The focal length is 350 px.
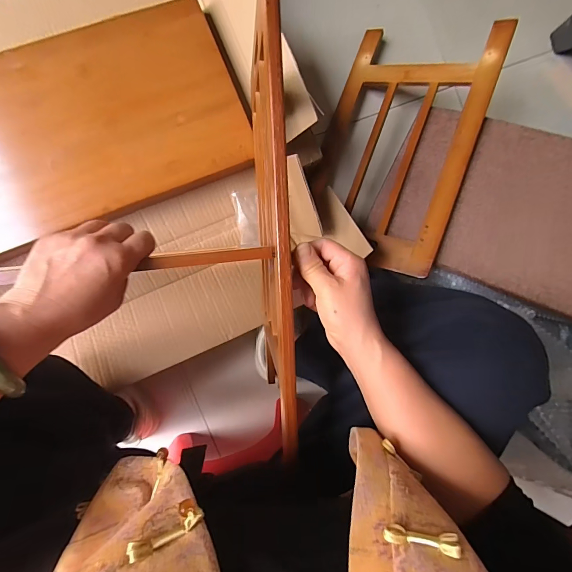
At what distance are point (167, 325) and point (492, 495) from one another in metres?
0.517

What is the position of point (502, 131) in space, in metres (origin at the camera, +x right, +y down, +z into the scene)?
(0.385, -0.276, 0.618)

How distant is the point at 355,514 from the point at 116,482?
20.4 centimetres

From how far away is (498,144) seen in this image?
614 mm

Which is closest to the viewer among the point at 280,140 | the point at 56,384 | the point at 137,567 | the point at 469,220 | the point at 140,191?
the point at 137,567

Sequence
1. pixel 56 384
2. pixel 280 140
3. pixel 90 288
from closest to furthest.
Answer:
pixel 90 288
pixel 280 140
pixel 56 384

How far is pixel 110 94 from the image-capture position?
548mm

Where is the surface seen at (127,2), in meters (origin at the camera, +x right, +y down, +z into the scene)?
(-0.282, -0.505, 0.617)

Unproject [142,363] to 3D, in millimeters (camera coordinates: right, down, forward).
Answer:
(-247, 133, 595)

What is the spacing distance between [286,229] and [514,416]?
27.5cm

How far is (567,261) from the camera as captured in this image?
1.819ft

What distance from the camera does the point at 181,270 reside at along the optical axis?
2.127ft

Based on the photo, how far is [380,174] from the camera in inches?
30.56

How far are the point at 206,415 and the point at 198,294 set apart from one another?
258 millimetres

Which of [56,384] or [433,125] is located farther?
[433,125]

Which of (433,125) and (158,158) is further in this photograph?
(433,125)

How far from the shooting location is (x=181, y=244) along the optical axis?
2.098 feet

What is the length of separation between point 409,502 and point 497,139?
2.079 feet

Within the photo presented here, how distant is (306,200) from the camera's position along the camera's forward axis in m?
0.552

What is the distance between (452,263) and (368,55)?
0.490 m

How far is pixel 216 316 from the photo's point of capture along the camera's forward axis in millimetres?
625

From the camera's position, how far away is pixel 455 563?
0.191m
